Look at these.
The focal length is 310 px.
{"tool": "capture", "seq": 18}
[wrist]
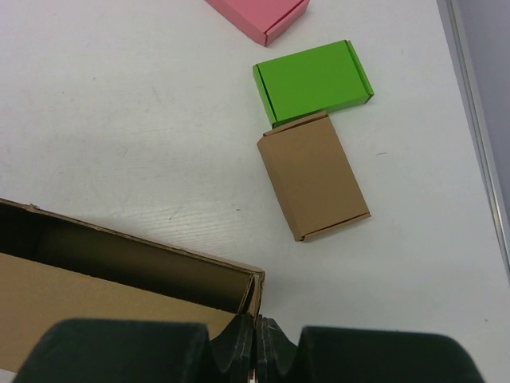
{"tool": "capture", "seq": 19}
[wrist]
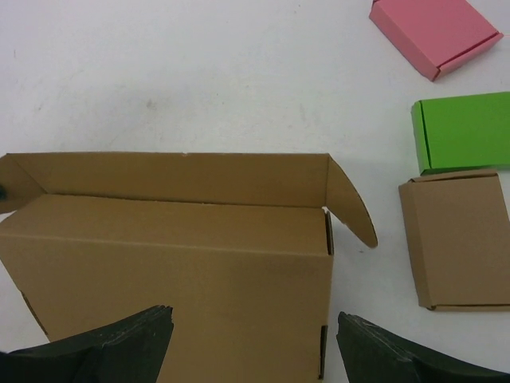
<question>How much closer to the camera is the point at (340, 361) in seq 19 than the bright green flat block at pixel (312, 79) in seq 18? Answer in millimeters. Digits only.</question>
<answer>58</answer>
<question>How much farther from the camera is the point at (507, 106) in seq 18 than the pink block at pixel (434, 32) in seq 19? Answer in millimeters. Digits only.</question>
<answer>62</answer>
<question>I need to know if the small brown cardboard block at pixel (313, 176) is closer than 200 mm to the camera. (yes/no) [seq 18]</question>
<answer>No</answer>
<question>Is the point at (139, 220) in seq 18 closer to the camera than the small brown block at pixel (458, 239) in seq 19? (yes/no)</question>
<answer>No</answer>
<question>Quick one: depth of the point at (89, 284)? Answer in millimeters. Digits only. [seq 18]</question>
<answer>161</answer>
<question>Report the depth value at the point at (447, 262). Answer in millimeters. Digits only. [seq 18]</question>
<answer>361</answer>
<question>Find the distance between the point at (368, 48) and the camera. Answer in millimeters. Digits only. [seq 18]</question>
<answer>408</answer>
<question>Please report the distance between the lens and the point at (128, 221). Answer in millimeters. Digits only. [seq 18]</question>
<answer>362</answer>
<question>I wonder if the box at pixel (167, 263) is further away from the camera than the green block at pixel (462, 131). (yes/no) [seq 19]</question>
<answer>No</answer>
